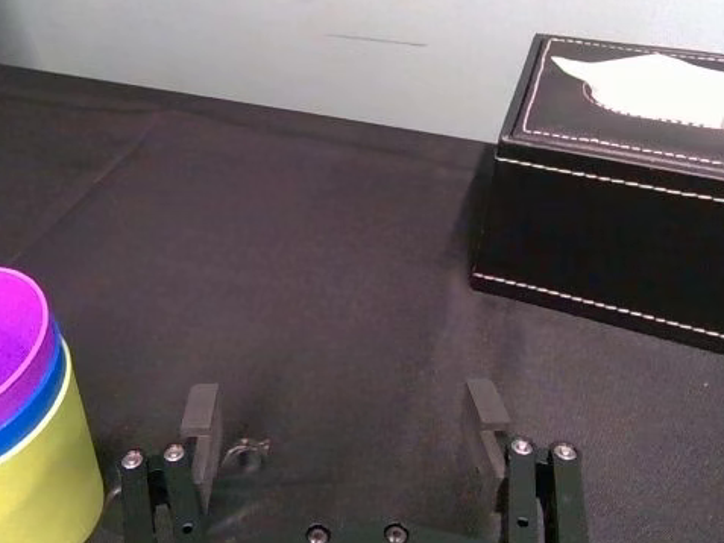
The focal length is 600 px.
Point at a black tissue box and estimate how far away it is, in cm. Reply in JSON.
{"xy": [647, 200], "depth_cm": 25.2}
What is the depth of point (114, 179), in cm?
41.9
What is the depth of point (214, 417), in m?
0.164
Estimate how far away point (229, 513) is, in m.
0.235
